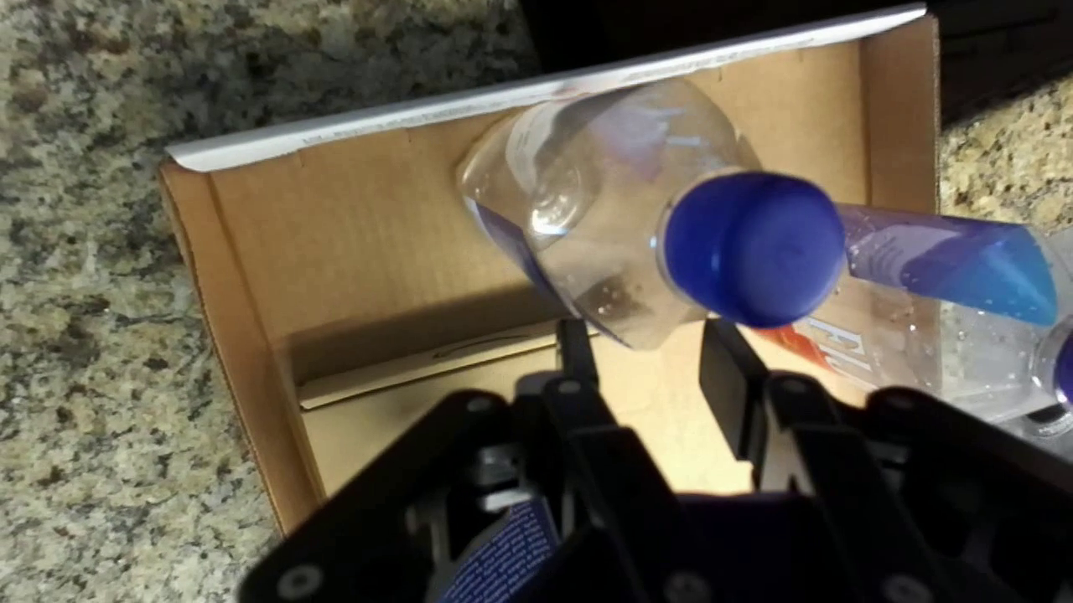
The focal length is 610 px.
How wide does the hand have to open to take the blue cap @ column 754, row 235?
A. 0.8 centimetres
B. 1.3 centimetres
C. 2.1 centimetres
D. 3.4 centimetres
D

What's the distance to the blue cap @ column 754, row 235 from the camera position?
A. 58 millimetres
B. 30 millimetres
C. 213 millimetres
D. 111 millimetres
D

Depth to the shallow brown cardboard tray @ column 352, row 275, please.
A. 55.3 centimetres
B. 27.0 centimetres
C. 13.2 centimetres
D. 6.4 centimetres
B

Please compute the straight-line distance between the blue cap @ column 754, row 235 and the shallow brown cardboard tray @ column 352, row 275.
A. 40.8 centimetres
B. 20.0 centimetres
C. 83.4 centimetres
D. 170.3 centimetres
B

